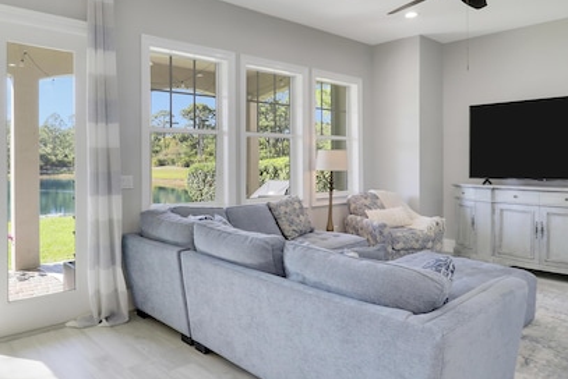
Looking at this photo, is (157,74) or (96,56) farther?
(157,74)

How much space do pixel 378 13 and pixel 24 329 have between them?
4.62 m

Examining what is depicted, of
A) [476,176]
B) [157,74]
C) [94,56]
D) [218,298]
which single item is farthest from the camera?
[476,176]

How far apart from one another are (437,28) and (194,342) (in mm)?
4682

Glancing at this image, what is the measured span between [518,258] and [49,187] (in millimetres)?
5083

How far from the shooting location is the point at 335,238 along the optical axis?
14.5 ft

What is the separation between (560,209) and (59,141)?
5106 millimetres

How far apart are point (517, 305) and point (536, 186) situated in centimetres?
395

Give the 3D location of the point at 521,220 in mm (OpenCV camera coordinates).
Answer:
(2687, 343, 5264)

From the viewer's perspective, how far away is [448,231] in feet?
20.3

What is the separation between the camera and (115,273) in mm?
3322

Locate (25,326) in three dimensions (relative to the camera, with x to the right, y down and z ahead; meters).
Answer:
(-1.95, 1.03, 3.04)

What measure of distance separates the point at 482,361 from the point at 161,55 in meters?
3.47

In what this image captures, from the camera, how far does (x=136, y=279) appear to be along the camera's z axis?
3.37 meters

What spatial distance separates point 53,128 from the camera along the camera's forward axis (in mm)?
3129

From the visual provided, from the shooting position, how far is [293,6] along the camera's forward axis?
4.50 m

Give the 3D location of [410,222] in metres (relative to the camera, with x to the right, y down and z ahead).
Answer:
(1.50, 0.38, 5.36)

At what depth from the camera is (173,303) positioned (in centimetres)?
300

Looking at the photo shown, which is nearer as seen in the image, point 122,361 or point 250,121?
point 122,361

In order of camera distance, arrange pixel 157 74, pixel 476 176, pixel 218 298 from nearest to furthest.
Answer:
1. pixel 218 298
2. pixel 157 74
3. pixel 476 176

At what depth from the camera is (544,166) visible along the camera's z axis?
535cm

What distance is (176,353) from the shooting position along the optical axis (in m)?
2.85

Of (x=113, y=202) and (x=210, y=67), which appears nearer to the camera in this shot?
(x=113, y=202)
